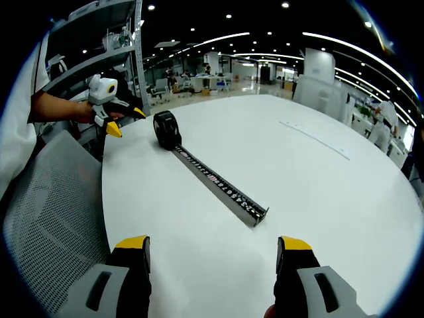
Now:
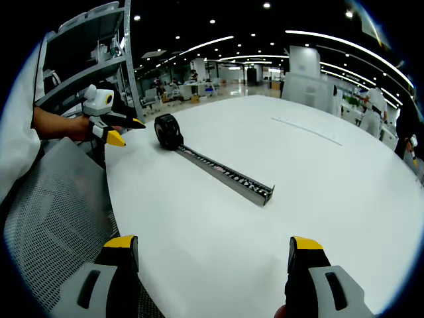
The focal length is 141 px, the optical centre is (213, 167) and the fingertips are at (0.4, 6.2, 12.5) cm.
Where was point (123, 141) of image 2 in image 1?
[120, 133]
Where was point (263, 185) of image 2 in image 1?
[257, 205]
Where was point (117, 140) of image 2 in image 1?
[115, 132]
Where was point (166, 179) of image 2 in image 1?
[157, 182]
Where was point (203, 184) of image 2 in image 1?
[195, 191]
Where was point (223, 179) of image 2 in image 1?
[215, 191]
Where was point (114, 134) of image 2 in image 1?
[113, 126]
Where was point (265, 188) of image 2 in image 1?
[258, 209]
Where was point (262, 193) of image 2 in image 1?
[254, 213]
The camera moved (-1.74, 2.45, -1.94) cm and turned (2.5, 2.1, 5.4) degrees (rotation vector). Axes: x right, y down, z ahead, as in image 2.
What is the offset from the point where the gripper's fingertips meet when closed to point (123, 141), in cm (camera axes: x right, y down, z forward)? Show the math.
Same point in image 1: (120, 133)
Lens distortion: too large to triangulate
Estimated depth ≈ 23.1 cm
Right of the camera ≈ -17.6 cm
Down from the camera ≈ -5.2 cm
Offset = (right, down, depth) − fingertips = (-17.6, -5.2, 23.1) − (0.4, 6.2, 12.5) = (-18.0, -11.4, 10.6) cm
Between the fingers? no
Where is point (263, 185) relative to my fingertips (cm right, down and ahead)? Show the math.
Same point in image 1: (257, 205)
Lens distortion: small
Without the rotation = (257, 205) rotated by (-2.5, -2.1, -5.4) degrees = (256, 207)
Parallax in y = 207 − 185 = 22 px
Pixels from centre = 207 − 167 = 40 px
Depth = (focal length × move down − pixels from centre × move ahead) / parallax = (141 × 2.45 − 40 × (-1.94)) / 22 = (345.45 − (-77.6)) / 22 = 423.05 / 22 = 19.2 cm
Right of the camera ≈ 7.1 cm
Down from the camera ≈ 2.6 cm
Offset = (right, down, depth) − fingertips = (7.1, 2.6, 19.2) − (0.4, 6.2, 12.5) = (6.7, -3.6, 6.7) cm
Between the fingers? no
